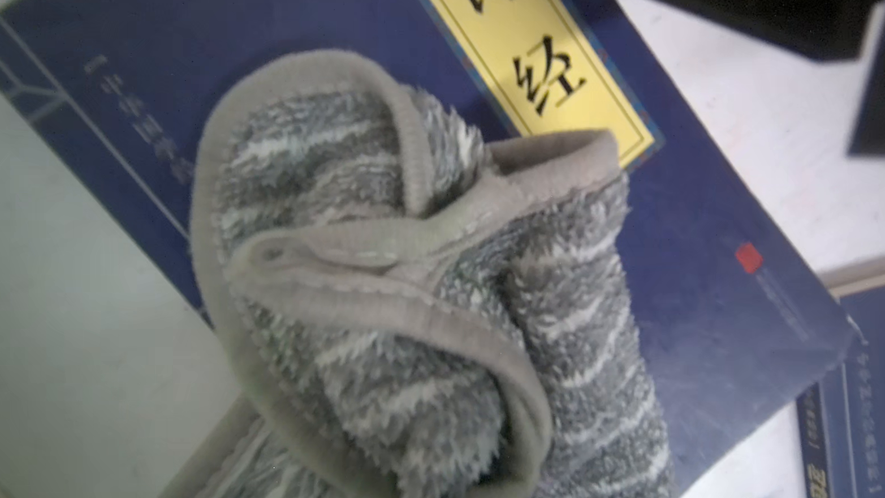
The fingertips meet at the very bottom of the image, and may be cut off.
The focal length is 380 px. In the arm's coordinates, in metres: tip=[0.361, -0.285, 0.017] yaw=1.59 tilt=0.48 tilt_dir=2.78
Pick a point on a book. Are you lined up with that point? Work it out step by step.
Book: at (702, 259)
Where the gripper would land: (477, 479)
Error right in the picture ≈ 0.063 m
Error up in the picture ≈ 0.052 m
Picture right, in the arm's axes = (cos(yaw), sin(yaw)) = (cos(1.59), sin(1.59)) = (-0.019, 1.000)
Picture up, in the arm's axes = (-sin(yaw), cos(yaw)) = (-1.000, -0.019)
Move = error right · picture right + error up · picture up = 0.063 · (-0.019, 1.000) + 0.052 · (-1.000, -0.019) = (-0.053, 0.062) m
New position = tip + move = (0.361, -0.285) + (-0.053, 0.062) = (0.308, -0.223) m
Length of the move = √((-0.053)² + 0.062²) = 0.082 m
Lined up (within 0.02 m)? 0.082 ≥ 0.02, so no
